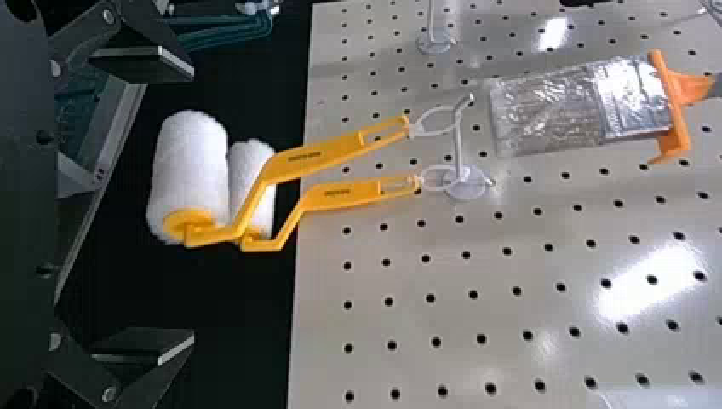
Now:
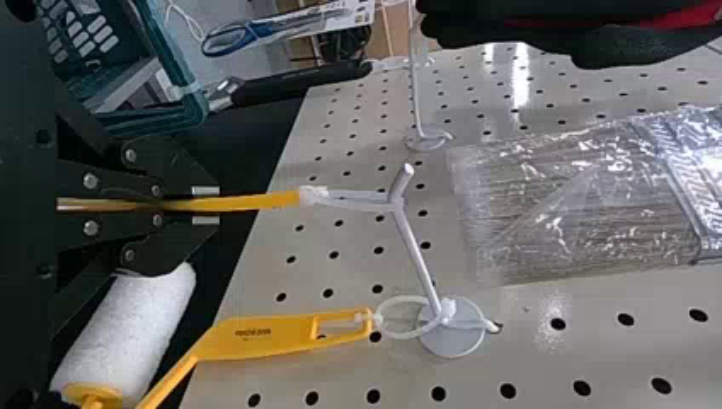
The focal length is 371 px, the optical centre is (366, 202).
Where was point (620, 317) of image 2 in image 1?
[562, 174]
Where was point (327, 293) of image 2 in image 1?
[379, 166]
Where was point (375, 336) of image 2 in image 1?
[418, 191]
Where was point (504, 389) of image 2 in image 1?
[496, 214]
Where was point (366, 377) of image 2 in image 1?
[415, 214]
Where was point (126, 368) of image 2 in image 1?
[263, 217]
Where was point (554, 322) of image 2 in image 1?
[525, 179]
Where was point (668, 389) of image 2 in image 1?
[581, 209]
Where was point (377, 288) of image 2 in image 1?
[413, 162]
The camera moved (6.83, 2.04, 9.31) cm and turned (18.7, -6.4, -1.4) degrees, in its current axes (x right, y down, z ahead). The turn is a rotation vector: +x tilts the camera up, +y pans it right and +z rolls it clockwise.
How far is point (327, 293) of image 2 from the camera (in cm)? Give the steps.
Match in image 1: (379, 166)
Lens distortion: small
With the camera's turn undone = (379, 166) rotated by (-18.7, 6.4, 1.4) degrees = (421, 290)
Parallax in x = 421 - 327 = 94 px
Pixels from centre = 421 - 366 = 55 px
Depth = (focal length × move right - pixels from centre × move ahead) / parallax = (371 × 6.83 - 55 × 9.31) / 94 = (2533.93 - 512.05) / 94 = 2021.88 / 94 = 21.5 cm
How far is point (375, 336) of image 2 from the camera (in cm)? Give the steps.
Match in image 1: (418, 191)
Lens distortion: small
With the camera's turn undone = (418, 191) rotated by (-18.7, 6.4, 1.4) degrees = (464, 319)
Parallax in x = 464 - 375 = 89 px
Pixels from centre = 464 - 366 = 98 px
Depth = (focal length × move right - pixels from centre × move ahead) / parallax = (371 × 6.83 - 98 × 9.31) / 89 = (2533.93 - 912.38) / 89 = 1621.55 / 89 = 18.2 cm
